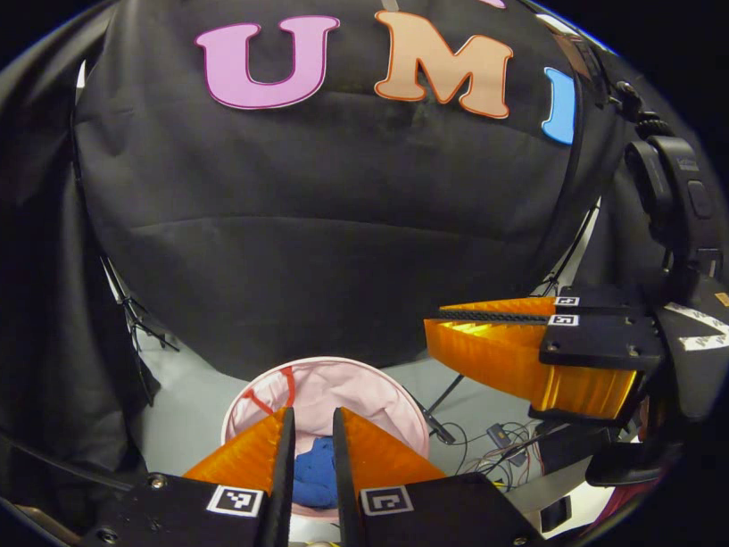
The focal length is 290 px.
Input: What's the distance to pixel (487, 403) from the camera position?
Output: 0.880 meters
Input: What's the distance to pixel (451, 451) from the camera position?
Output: 0.793 meters
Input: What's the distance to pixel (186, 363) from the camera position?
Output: 0.691 meters
